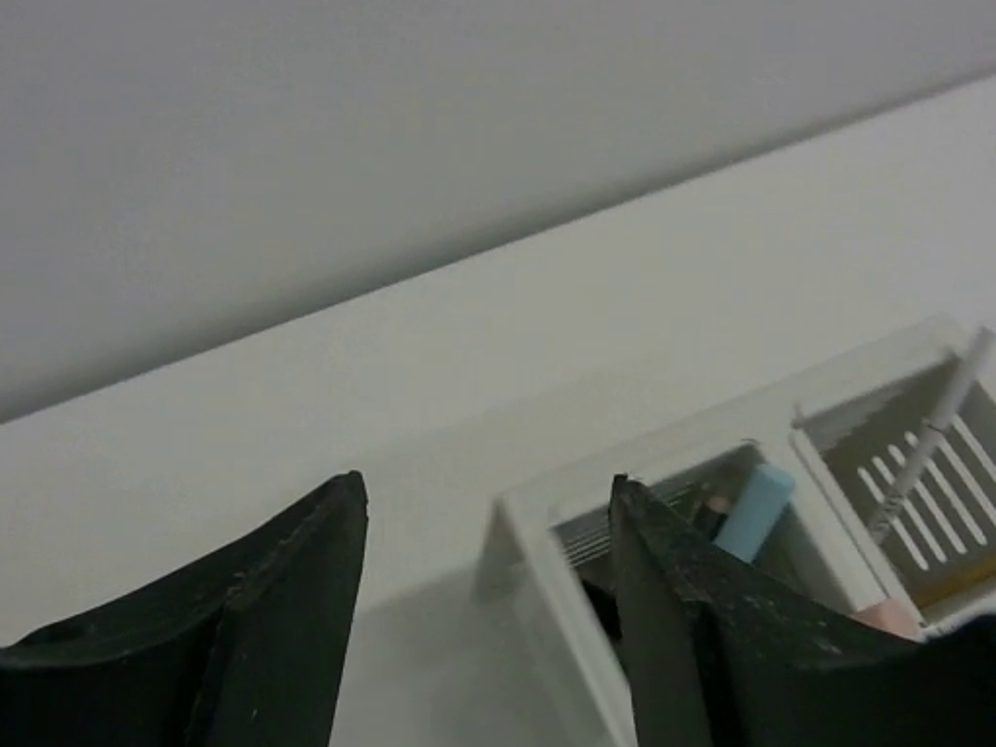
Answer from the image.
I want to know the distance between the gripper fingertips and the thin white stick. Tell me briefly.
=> Looks like 21.1 centimetres.
